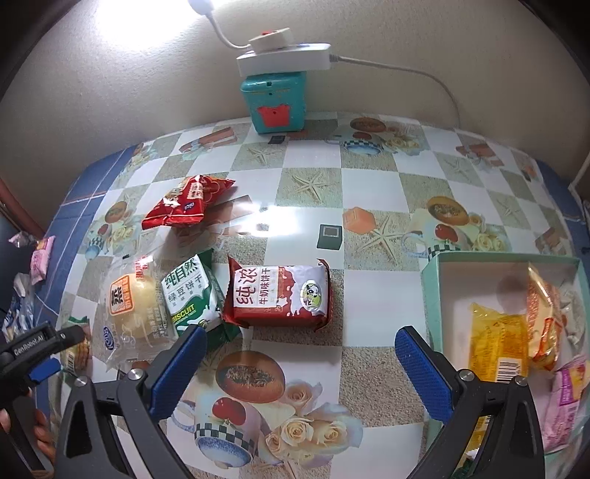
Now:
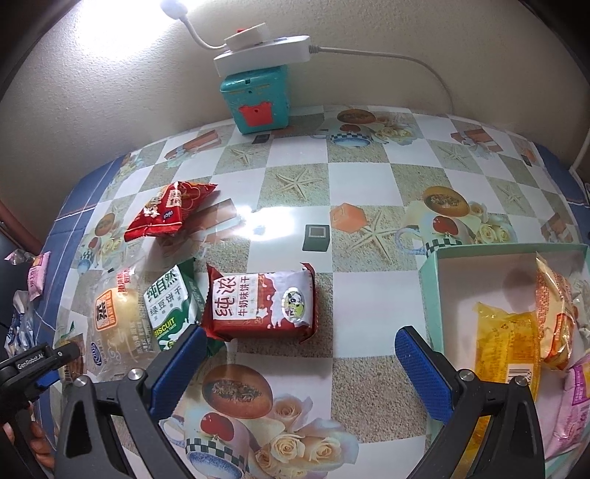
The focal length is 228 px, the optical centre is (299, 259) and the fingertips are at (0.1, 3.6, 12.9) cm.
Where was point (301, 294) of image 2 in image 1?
[319, 286]
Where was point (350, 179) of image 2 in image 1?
[362, 185]
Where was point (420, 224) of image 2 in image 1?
[424, 230]
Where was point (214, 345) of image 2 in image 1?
[232, 331]
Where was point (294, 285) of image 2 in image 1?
[312, 278]
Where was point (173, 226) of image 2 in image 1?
[194, 218]
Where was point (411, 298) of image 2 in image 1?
[413, 297]
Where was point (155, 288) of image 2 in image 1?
[174, 275]
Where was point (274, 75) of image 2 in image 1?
[295, 80]
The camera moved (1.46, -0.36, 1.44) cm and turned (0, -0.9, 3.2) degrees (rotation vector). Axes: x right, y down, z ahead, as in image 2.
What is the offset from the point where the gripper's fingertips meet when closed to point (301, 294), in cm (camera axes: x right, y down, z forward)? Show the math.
Match in image 1: (319, 286)
Lens distortion: small
Without the rotation = (319, 286) rotated by (0, 0.9, -3.2) degrees = (324, 285)
Shift in x = 324 - 301 = 23 px
Pixels from centre = 324 - 299 = 25 px
Depth = (focal length * move right - pixels from centre * move ahead) / shift = (228 * 1.46 - 25 * 1.44) / 23 = (332.88 - 36) / 23 = 296.88 / 23 = 12.9 cm
Right of the camera = (x - centre x) * depth / focal length = (301 - 299) * 12.9 / 228 = 0.1 cm
Down from the camera = (y - centre y) * depth / focal length = (294 - 259) * 12.9 / 228 = 2.0 cm
From the fingertips = (right, down, depth) - fingertips = (0.1, 2.0, 12.9) - (0.1, 3.6, 12.9) = (0.0, -1.6, 0.0) cm
Between the fingers? maybe
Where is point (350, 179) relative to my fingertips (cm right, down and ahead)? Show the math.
Match in image 1: (362, 185)
Lens distortion: too large to triangulate
Depth ≈ 20.4 cm
Right of the camera ≈ 4.9 cm
Down from the camera ≈ -7.6 cm
From the fingertips = (right, down, depth) - fingertips = (4.9, -7.6, 20.4) - (0.1, 3.6, 12.9) = (4.8, -11.2, 7.5) cm
Between the fingers? no
